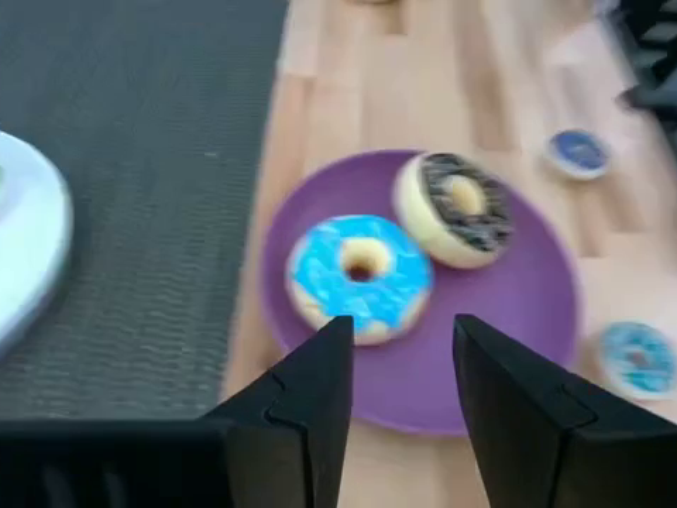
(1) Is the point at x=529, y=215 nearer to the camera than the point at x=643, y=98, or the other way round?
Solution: the point at x=529, y=215
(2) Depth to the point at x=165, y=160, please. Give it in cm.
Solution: 33.9 cm
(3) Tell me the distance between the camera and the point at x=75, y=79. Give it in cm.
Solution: 37.9 cm
